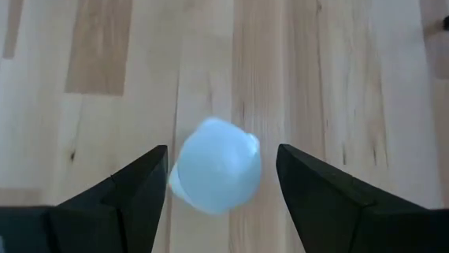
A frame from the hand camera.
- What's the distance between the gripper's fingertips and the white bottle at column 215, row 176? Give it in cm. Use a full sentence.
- The white bottle at column 215, row 176 sits 1.3 cm from the gripper's fingertips.
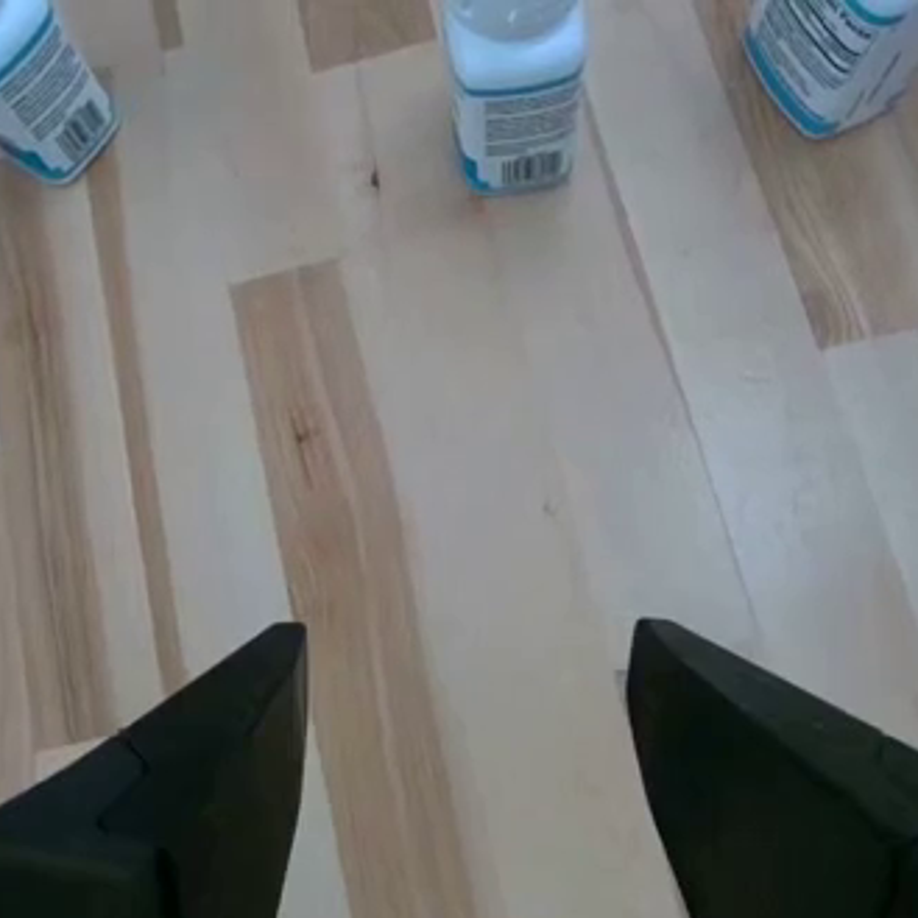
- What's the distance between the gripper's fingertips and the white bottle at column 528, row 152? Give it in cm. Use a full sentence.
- The white bottle at column 528, row 152 sits 21.6 cm from the gripper's fingertips.
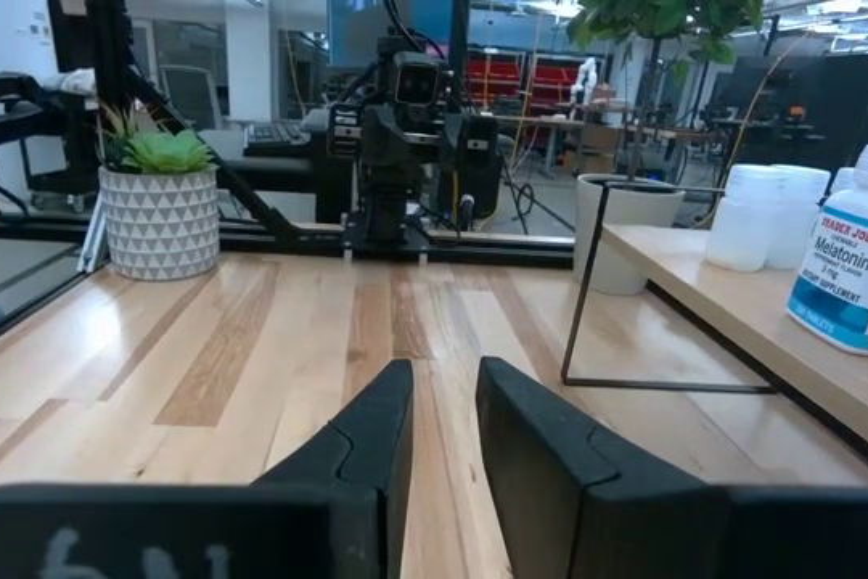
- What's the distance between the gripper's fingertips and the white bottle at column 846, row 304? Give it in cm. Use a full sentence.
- The white bottle at column 846, row 304 sits 22.9 cm from the gripper's fingertips.
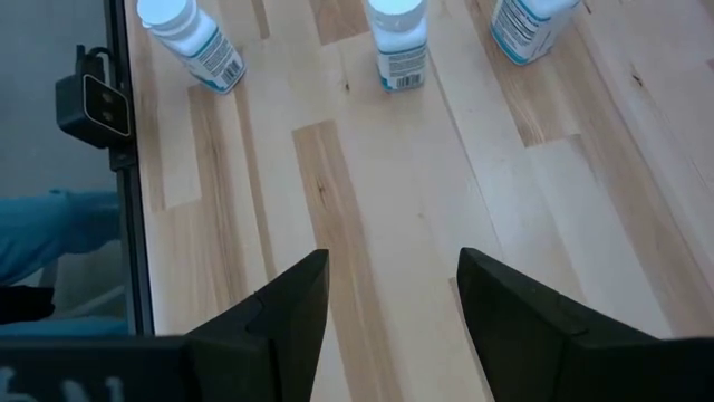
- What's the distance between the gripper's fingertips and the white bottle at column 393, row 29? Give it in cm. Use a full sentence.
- The white bottle at column 393, row 29 sits 18.9 cm from the gripper's fingertips.
